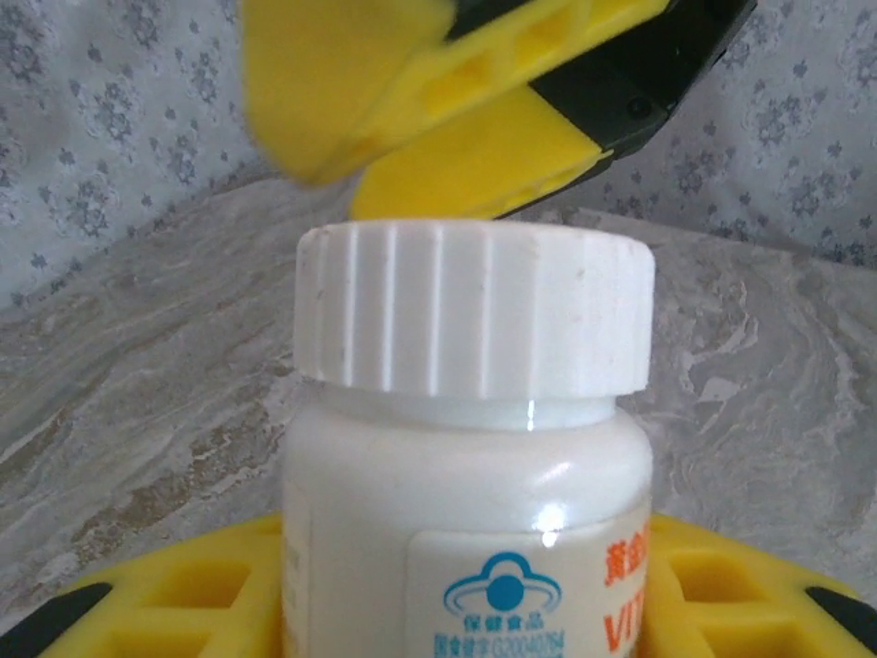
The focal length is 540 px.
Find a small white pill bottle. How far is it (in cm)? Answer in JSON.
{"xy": [467, 469], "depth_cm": 4.6}
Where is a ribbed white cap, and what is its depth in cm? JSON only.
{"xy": [421, 307], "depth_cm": 4.6}
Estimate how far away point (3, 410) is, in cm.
33.4
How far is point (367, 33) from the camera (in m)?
0.06
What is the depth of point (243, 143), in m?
0.62
